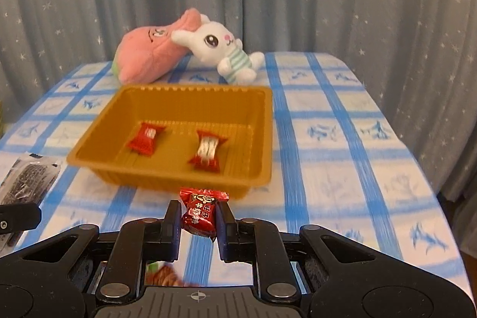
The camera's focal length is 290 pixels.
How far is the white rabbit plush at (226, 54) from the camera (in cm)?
59.5
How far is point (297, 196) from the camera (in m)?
0.362
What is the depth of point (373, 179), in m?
0.361
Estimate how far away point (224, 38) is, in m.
0.560
